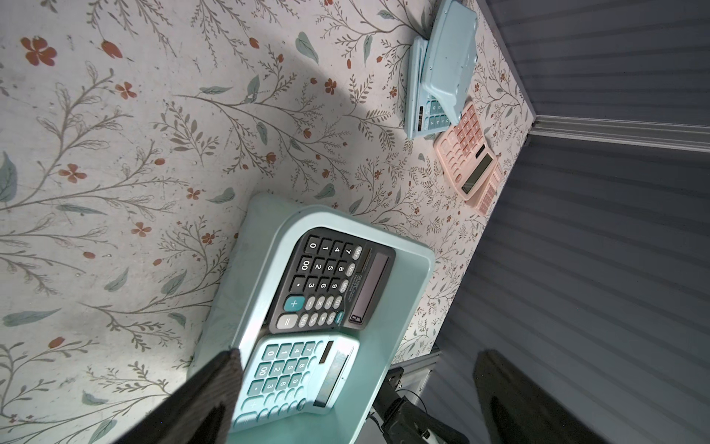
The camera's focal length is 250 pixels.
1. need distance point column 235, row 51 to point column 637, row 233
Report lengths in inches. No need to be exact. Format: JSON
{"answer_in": 33}
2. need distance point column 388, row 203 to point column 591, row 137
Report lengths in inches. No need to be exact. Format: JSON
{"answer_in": 24}
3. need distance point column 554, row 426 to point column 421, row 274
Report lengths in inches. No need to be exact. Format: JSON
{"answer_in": 10}
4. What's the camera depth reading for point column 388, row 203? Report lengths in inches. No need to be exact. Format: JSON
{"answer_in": 17}
